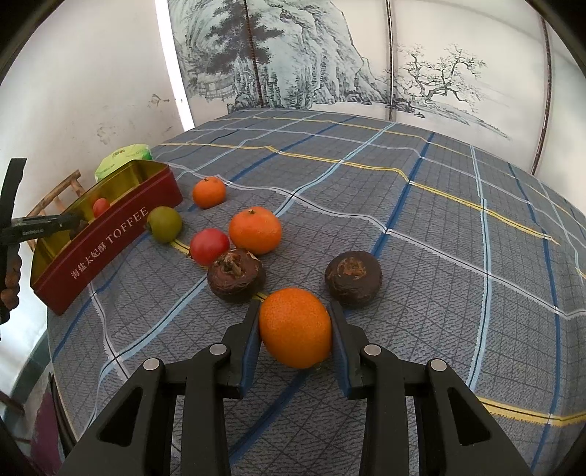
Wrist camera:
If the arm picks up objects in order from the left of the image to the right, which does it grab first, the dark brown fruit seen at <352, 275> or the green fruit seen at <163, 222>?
the green fruit

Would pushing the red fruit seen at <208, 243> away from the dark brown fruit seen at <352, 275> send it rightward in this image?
no

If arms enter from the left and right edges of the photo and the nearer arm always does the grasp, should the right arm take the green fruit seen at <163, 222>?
no

